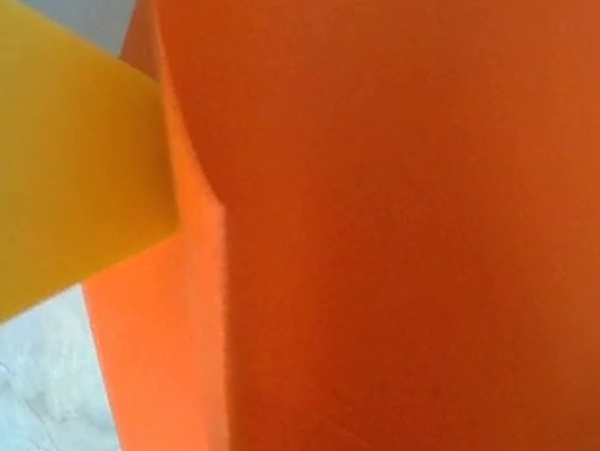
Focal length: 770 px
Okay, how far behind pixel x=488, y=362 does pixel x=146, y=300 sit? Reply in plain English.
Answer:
Roughly 3.2 cm farther from the camera.
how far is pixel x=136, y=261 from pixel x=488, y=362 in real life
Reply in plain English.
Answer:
approx 5.7 cm
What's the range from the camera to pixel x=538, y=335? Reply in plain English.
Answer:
I'd estimate 8.1 cm.
